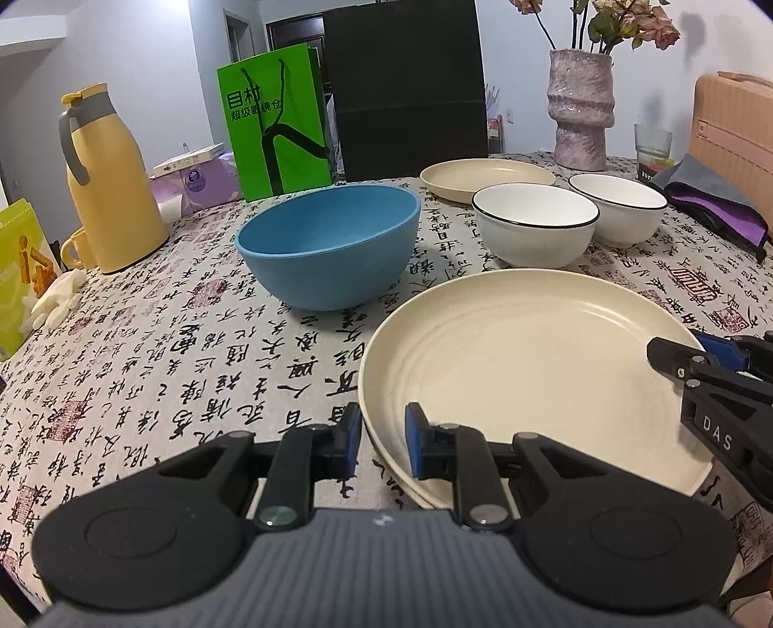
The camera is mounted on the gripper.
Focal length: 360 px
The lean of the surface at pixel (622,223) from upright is 20°.
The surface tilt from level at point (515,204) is 51°.
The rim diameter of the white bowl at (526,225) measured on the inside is 0.112 m.
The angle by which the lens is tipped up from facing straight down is 54°.
